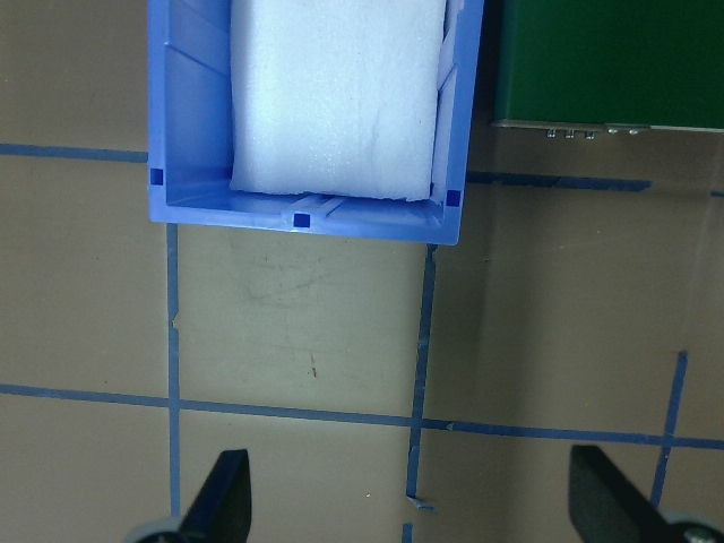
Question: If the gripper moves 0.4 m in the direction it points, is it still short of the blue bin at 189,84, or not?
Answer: No.

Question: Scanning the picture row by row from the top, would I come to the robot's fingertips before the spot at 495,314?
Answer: No.

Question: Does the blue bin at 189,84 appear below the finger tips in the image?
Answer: No.

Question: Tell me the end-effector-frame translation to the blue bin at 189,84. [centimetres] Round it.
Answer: left 13 / up 16 / forward 21

